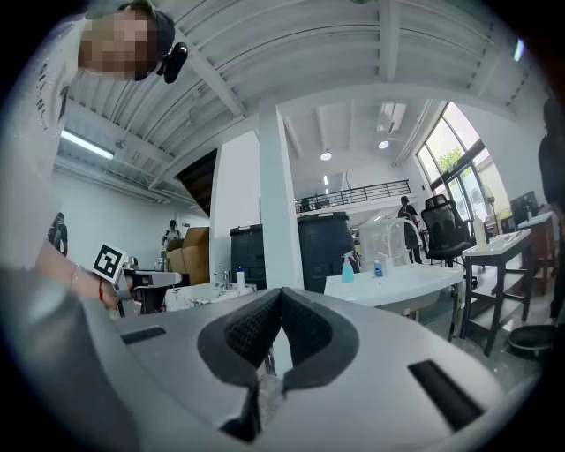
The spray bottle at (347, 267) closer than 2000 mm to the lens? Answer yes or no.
yes
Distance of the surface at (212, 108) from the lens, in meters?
around 1.338 m
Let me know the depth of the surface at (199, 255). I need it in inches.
around 55.5 in
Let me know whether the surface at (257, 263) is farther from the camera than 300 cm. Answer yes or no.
no
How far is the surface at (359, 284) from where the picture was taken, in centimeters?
around 67.2 cm
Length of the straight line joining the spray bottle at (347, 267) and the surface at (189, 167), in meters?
around 2.919 m
